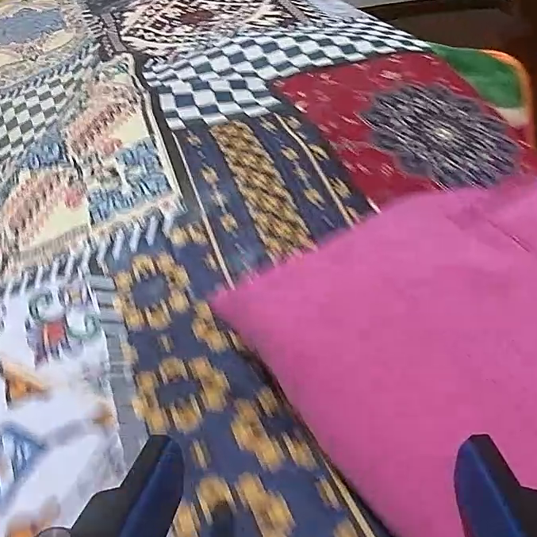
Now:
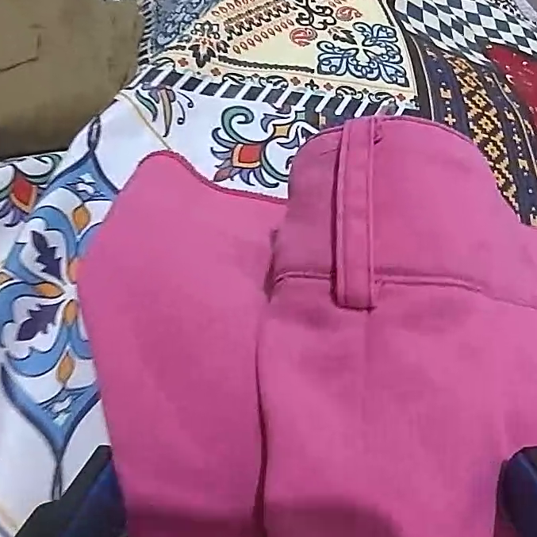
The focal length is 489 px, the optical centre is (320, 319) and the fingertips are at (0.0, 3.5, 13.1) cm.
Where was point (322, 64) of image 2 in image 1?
[93, 215]
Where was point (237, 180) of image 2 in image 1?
[51, 359]
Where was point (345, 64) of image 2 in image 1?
[112, 203]
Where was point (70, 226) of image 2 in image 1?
out of view
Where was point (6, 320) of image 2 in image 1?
out of view
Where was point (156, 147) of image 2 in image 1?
out of view
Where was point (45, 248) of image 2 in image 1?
out of view
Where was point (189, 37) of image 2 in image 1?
out of view
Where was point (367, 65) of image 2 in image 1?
[130, 192]
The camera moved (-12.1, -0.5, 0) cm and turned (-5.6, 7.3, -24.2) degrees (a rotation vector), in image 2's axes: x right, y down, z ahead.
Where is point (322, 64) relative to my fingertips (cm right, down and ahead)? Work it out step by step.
Same point in image 1: (93, 215)
Lens distortion: too large to triangulate
Depth by eye ≈ 23.0 cm
Right of the camera ≈ 0.1 cm
Down from the camera ≈ -13.3 cm
From the fingertips = (right, down, depth) - fingertips = (0.1, -13.3, 23.0) - (0.0, 3.5, 13.1) = (0.1, -16.8, 9.9) cm
Between the fingers? no
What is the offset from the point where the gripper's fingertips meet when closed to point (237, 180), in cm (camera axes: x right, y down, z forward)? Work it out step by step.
Same point in image 1: (51, 359)
Lens distortion: too large to triangulate
Depth by eye ≈ 20.0 cm
Right of the camera ≈ -3.5 cm
Down from the camera ≈ -5.9 cm
From the fingertips = (right, down, depth) - fingertips = (-3.5, -5.9, 20.0) - (0.0, 3.5, 13.1) = (-3.5, -9.4, 6.9) cm
Between the fingers? no
